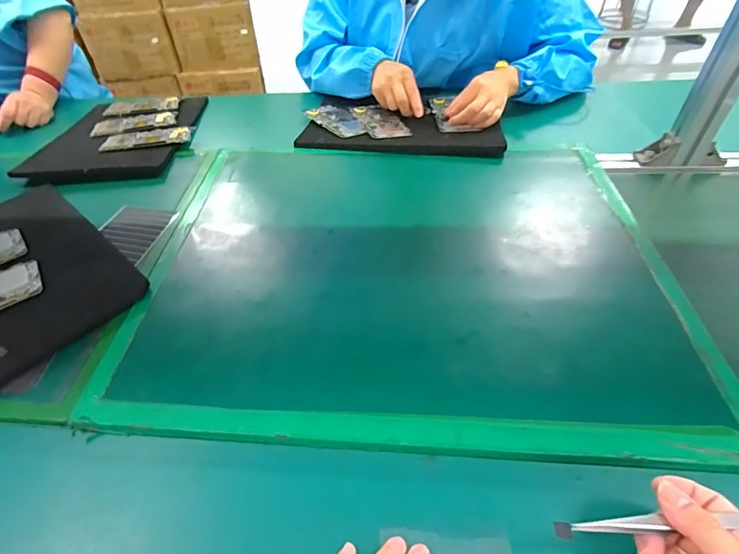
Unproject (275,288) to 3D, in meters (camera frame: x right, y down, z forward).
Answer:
(-0.111, 0.014, 0.492)

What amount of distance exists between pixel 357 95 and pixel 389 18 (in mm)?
142

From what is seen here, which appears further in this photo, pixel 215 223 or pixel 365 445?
pixel 215 223

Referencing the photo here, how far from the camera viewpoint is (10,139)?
2.500ft

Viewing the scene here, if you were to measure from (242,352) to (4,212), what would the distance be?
1.449 feet

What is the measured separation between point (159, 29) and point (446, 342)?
1.26 m

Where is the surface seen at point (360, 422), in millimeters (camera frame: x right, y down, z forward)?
(-9, 128, 377)

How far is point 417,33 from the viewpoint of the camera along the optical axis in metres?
0.78

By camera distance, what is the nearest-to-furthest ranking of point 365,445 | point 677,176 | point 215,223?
1. point 365,445
2. point 215,223
3. point 677,176

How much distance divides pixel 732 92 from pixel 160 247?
75.5cm

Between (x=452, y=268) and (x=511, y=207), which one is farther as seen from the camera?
(x=511, y=207)

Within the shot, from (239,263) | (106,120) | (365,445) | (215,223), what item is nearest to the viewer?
(365,445)

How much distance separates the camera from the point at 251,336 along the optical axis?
1.439 feet

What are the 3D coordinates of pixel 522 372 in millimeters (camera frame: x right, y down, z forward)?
(143, 90, 417)

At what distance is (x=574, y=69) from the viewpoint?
769 millimetres

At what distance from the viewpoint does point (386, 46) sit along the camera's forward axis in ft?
2.64

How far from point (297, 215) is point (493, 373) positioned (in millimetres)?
345

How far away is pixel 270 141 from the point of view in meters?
0.76

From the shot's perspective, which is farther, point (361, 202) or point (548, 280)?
point (361, 202)

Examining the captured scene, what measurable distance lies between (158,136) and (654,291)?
0.74 meters

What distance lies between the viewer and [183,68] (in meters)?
1.27

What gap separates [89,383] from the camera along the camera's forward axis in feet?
1.31

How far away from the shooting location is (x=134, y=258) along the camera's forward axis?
1.696 ft
